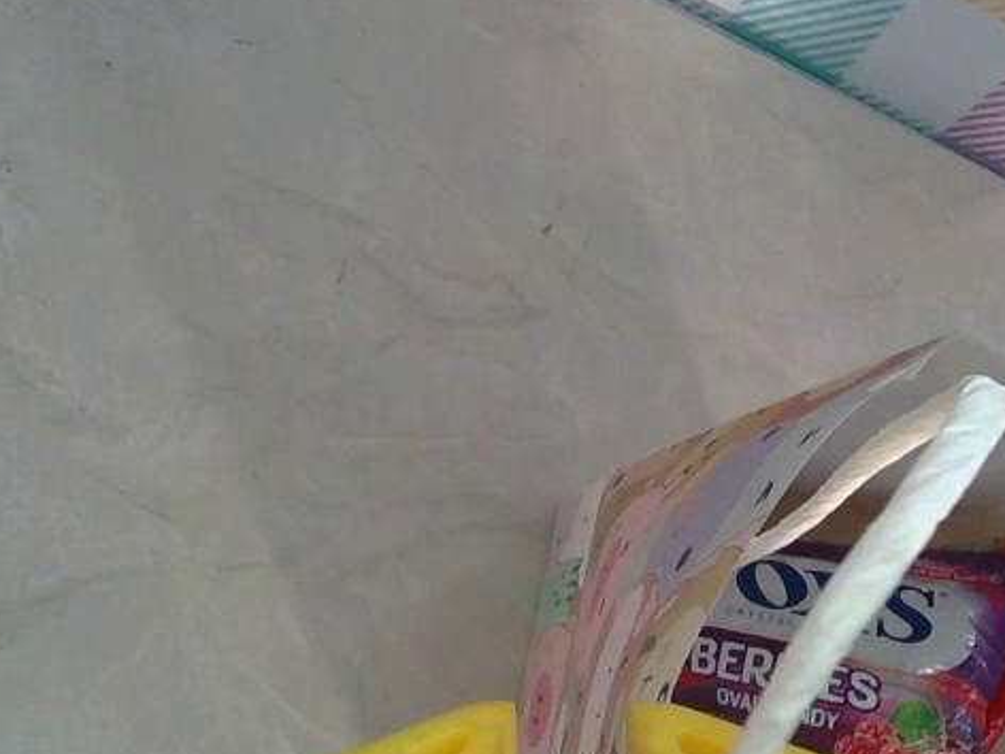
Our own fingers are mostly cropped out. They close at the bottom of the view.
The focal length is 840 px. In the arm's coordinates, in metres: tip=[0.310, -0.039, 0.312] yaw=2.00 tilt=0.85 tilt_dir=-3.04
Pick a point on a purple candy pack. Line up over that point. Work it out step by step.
Purple candy pack: at (899, 714)
Going straight down, the gripper lands at: (332, 730)
Error right in the picture ≈ 0.129 m
Error up in the picture ≈ 0.004 m
Picture right, in the arm's axes = (cos(yaw), sin(yaw)) = (cos(2.00), sin(2.00)) = (-0.416, 0.909)
Picture up, in the arm's axes = (-sin(yaw), cos(yaw)) = (-0.909, -0.416)
Move = error right × picture right + error up × picture up = 0.129 × (-0.416, 0.909) + 0.004 × (-0.909, -0.416) = (-0.057, 0.116) m
New position = tip + move = (0.310, -0.039) + (-0.057, 0.116) = (0.253, 0.077) m
Length of the move = √((-0.057)² + 0.116²) = 0.129 m
Lined up before moving (within 0.02 m)? 0.129 ≥ 0.02, so no
